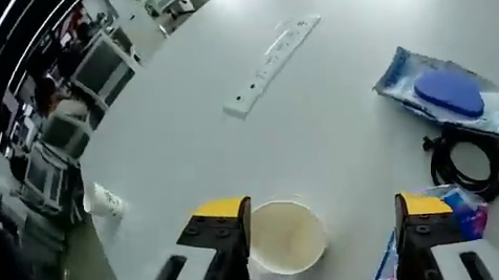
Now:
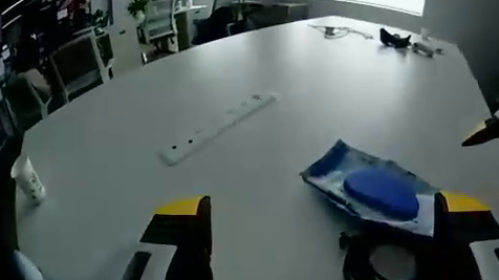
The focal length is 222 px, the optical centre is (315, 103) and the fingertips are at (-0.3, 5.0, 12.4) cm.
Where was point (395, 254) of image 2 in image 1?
[472, 152]
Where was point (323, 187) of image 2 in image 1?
[398, 96]
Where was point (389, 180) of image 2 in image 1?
[453, 81]
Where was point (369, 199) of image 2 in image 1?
[441, 102]
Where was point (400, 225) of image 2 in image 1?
[473, 125]
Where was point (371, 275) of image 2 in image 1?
[456, 175]
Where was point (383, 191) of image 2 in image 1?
[450, 92]
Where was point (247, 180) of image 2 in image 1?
[322, 106]
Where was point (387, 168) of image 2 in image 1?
[447, 68]
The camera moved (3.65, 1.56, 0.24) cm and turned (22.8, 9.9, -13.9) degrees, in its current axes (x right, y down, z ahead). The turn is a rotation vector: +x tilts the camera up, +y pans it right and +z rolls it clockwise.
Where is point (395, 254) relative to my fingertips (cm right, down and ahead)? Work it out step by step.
Same point in image 1: (472, 152)
Lens distortion: too large to triangulate
Depth by eye ≈ 20.6 cm
Right of the camera ≈ 9.5 cm
Down from the camera ≈ 17.9 cm
From the fingertips = (right, down, depth) − fingertips = (9.5, 17.9, 20.6) − (-0.3, 5.0, 12.4) = (9.8, 12.9, 8.2) cm
Between the fingers? no
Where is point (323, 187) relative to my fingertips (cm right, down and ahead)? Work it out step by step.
Same point in image 1: (398, 96)
Lens distortion: too large to triangulate
Depth by eye ≈ 27.3 cm
Right of the camera ≈ 1.0 cm
Down from the camera ≈ 10.9 cm
From the fingertips = (right, down, depth) − fingertips = (1.0, 10.9, 27.3) − (-0.3, 5.0, 12.4) = (1.3, 5.9, 14.9) cm
Between the fingers? no
